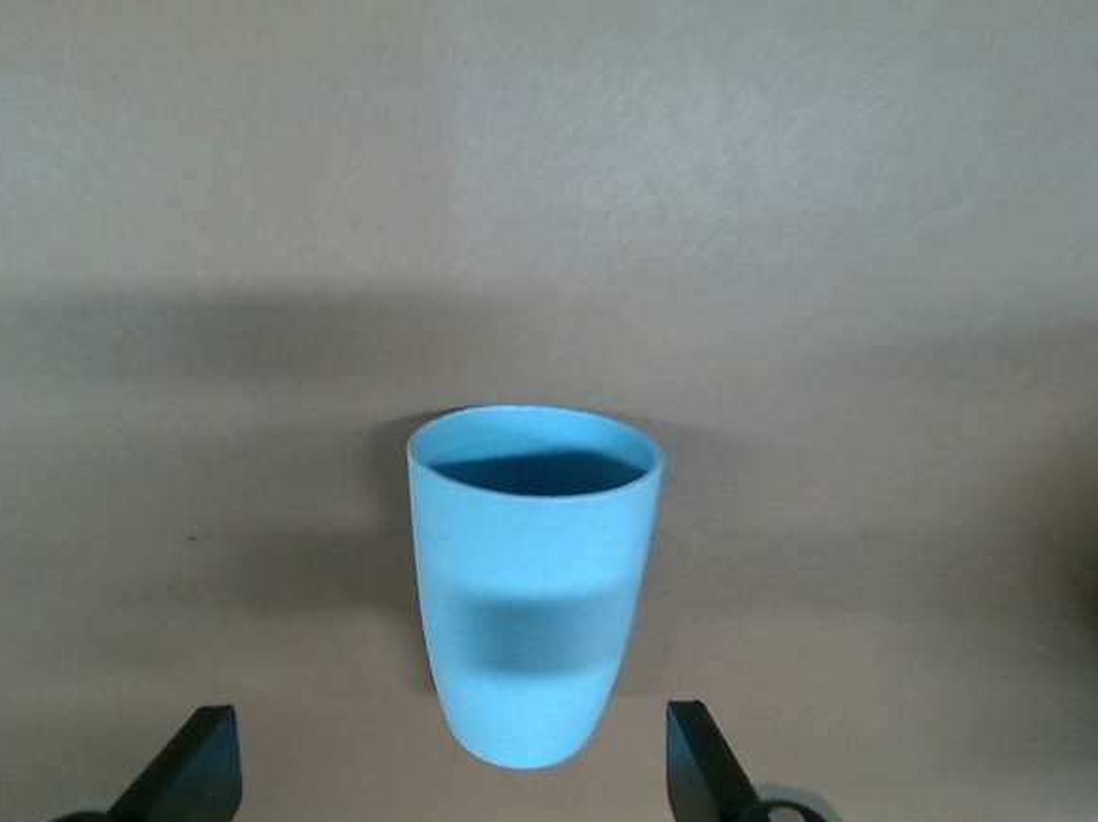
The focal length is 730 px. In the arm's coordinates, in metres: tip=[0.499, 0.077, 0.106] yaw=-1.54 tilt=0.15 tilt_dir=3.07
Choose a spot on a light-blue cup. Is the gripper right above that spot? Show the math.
Light-blue cup: at (503, 637)
Going straight down, the gripper lands at: (466, 603)
Error right in the image ≈ 0.011 m
Error up in the image ≈ -0.009 m
Image right, in the arm's axes = (cos(yaw), sin(yaw)) = (cos(-1.54), sin(-1.54)) = (0.031, -1.000)
Image up, in the arm's axes = (-sin(yaw), cos(yaw)) = (1.000, 0.031)
Move = error right × image right + error up × image up = 0.011 × (0.031, -1.000) + (-0.009) × (1.000, 0.031) = (-0.009, -0.011) m
New position = tip + move = (0.499, 0.077) + (-0.009, -0.011) = (0.490, 0.066) m
Length of the move = √((-0.009)² + (-0.011)²) = 0.014 m
Lined up (within 0.02 m)? 0.014 < 0.02, so yes
